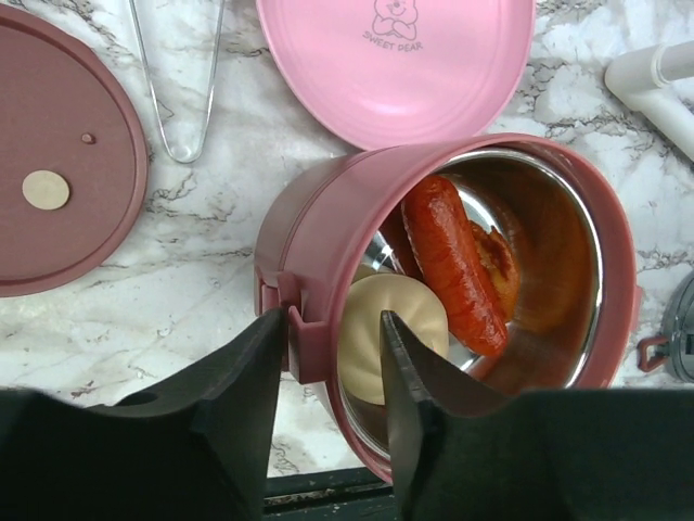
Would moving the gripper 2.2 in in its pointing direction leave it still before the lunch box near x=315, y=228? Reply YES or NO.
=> NO
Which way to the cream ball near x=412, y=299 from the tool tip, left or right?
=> Right
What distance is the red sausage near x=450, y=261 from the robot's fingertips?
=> ~0.068 m
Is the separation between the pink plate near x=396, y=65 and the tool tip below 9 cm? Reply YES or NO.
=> NO
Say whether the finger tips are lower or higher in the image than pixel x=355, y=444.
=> Higher
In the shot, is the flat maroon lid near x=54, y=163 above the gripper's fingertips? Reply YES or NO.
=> YES
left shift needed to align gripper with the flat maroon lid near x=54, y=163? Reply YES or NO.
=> YES
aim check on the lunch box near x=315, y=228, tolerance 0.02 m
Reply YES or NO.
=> YES
